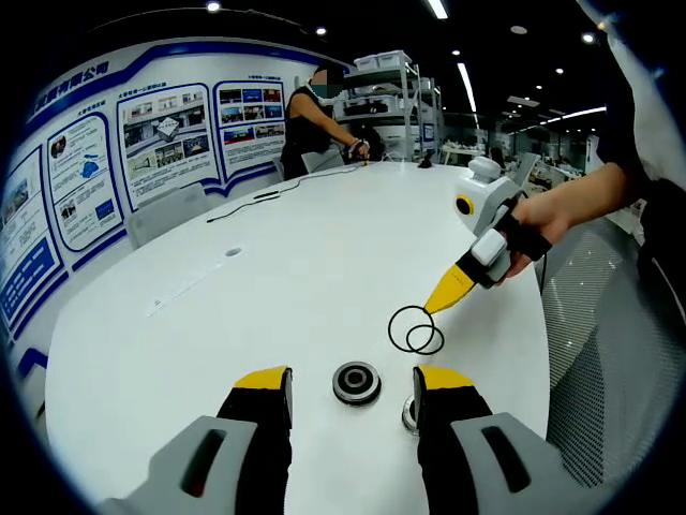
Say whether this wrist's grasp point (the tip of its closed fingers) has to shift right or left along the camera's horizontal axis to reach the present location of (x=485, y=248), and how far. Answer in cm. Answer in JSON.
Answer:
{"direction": "right", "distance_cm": 11.3}

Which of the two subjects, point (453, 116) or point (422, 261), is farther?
point (453, 116)

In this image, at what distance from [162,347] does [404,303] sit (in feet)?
1.181

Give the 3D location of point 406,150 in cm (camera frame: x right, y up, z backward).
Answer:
(60.1, 119.8, -216.4)

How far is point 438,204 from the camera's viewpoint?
0.631 m

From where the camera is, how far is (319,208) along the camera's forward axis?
67.5 cm

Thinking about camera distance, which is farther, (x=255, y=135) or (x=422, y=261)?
(x=255, y=135)

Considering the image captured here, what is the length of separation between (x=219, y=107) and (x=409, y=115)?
75.04 inches

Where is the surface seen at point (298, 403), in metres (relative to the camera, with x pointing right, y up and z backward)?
(-0.049, -0.132, -0.180)

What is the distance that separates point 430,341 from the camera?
0.230 meters

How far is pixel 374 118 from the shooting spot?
2175mm

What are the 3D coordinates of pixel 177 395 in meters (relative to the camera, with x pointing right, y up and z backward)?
(-0.200, -0.152, -0.172)

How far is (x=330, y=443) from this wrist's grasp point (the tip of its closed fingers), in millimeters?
98

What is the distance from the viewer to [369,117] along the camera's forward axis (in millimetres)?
2125

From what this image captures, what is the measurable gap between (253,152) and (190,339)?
2.461 m

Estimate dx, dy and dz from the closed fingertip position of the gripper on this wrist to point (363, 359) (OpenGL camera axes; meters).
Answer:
(0.011, -0.042, -0.106)

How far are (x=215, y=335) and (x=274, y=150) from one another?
8.731ft

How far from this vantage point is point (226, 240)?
540 mm

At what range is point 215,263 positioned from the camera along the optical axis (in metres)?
0.436

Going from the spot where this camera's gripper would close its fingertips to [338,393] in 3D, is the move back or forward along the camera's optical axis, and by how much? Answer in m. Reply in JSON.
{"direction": "forward", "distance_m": 0.058}

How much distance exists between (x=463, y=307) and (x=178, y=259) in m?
0.649

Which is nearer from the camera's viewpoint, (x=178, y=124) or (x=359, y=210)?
(x=359, y=210)

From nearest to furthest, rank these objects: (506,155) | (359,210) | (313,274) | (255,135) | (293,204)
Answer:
(313,274)
(359,210)
(293,204)
(255,135)
(506,155)

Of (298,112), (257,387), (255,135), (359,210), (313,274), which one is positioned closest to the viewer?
(257,387)

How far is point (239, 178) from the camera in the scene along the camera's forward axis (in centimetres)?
211.5

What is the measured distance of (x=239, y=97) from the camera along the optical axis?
1.693m

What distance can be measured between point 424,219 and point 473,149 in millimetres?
5525
